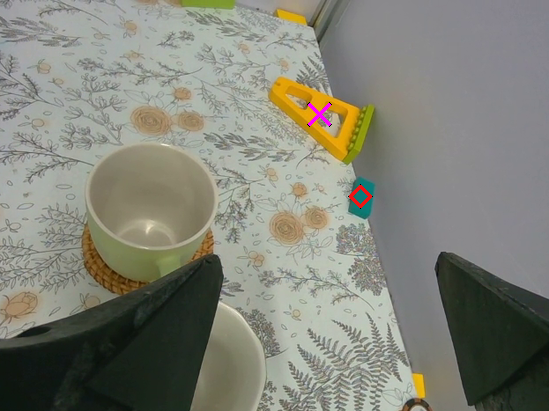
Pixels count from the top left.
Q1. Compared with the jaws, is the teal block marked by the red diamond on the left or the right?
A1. right

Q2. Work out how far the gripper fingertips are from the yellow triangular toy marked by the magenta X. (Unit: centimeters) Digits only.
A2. 38.5

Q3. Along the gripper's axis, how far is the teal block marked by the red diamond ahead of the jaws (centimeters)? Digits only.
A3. 24.0

